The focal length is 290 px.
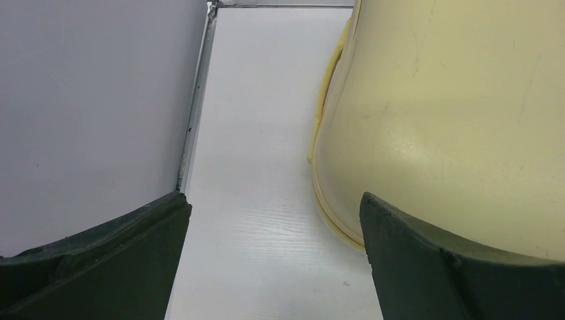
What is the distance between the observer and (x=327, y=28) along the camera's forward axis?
0.51m

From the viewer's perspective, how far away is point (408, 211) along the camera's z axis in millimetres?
187

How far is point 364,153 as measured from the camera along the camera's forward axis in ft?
0.64

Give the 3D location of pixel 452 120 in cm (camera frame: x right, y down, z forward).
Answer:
(11.1, -2.8, 18.5)

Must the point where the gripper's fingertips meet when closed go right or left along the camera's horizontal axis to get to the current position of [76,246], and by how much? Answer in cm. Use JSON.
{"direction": "left", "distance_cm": 5.1}

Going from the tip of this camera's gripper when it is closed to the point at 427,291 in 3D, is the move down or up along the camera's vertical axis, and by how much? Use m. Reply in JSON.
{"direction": "down", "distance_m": 0.018}

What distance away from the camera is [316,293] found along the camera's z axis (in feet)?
1.22

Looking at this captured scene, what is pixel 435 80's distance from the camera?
0.20 metres

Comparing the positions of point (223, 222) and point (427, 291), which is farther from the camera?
point (223, 222)

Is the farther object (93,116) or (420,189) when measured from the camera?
(93,116)

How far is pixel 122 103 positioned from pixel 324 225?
0.968 ft

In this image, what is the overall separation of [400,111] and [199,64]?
412 millimetres

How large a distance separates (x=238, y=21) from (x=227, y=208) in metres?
0.34

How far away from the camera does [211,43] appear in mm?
519

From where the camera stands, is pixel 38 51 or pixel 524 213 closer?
pixel 524 213

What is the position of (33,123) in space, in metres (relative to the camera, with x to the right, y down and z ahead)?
(-0.192, -0.031, 0.221)

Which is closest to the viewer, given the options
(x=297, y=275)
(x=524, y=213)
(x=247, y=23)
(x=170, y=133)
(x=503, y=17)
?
(x=524, y=213)

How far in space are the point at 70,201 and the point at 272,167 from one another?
24.8 cm

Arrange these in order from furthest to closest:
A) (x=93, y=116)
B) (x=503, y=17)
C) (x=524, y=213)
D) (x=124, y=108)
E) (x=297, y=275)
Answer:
(x=297, y=275) → (x=124, y=108) → (x=93, y=116) → (x=503, y=17) → (x=524, y=213)

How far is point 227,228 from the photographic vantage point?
406 millimetres

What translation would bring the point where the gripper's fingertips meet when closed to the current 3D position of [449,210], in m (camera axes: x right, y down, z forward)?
(0.109, 0.012, 0.028)

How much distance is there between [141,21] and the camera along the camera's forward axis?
0.35m

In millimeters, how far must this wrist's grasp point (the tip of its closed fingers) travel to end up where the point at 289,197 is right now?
266

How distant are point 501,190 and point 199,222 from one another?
0.35 m

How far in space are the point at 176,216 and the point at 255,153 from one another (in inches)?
12.20

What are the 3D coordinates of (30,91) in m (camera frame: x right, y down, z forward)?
(-0.191, -0.055, 0.217)

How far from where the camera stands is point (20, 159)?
0.697 feet
